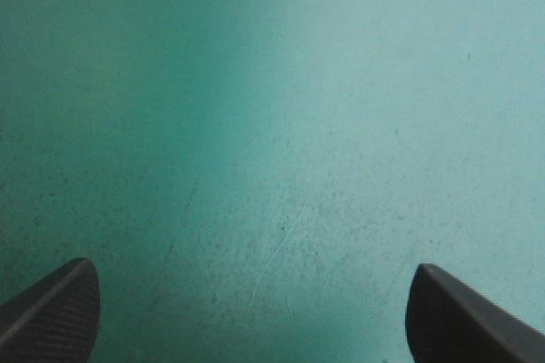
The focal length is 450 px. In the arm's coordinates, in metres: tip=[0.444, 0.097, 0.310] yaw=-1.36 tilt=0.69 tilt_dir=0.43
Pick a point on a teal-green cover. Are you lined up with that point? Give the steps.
Teal-green cover: at (233, 140)
Where the gripper would land if it went straight down: (301, 310)
Offset right in the picture ≈ -0.054 m
Offset up in the picture ≈ 0.134 m
Picture right, in the arm's axes = (cos(yaw), sin(yaw)) = (cos(-1.36), sin(-1.36)) = (0.209, -0.978)
Picture up, in the arm's axes = (-sin(yaw), cos(yaw)) = (0.978, 0.209)
Move = offset right × picture right + offset up × picture up = -0.054 × (0.209, -0.978) + 0.134 × (0.978, 0.209) = (0.120, 0.081) m
Target = tip + move = (0.444, 0.097) + (0.120, 0.081) = (0.564, 0.178) m
Distance to move = √(0.120² + 0.081²) = 0.145 m
Lined up (within 0.02 m)? 0.145 ≥ 0.02, so no
